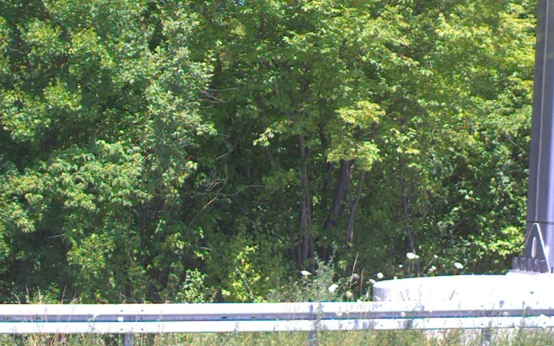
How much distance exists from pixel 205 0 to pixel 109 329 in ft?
16.2

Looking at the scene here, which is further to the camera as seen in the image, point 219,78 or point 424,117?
point 424,117

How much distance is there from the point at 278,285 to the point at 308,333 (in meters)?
3.09

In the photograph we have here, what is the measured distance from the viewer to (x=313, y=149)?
27.3 metres

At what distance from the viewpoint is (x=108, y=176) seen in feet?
70.9

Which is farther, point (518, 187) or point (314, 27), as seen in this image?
point (518, 187)

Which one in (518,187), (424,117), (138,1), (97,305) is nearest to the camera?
(97,305)

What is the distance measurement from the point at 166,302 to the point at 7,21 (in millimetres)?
4054

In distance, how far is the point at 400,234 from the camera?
2555 centimetres

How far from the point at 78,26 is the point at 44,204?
5.24 meters

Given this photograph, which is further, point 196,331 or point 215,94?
point 215,94

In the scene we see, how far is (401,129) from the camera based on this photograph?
24087mm

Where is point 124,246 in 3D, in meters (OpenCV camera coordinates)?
(-1.75, 0.84, 21.67)

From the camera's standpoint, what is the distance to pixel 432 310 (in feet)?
67.9

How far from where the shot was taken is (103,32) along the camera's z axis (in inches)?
866

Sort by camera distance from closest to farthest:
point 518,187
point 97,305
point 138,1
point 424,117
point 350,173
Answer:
point 97,305, point 138,1, point 424,117, point 350,173, point 518,187

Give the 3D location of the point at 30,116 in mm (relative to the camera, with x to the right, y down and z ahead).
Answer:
(-2881, -651, 22094)

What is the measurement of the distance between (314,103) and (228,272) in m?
2.47

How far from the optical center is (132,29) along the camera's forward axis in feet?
71.6

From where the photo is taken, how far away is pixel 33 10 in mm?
22498

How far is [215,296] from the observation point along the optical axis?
78.0 feet

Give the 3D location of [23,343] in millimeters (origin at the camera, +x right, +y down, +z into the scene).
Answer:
(-2839, 1903, 21161)

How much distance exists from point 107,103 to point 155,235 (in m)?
2.40
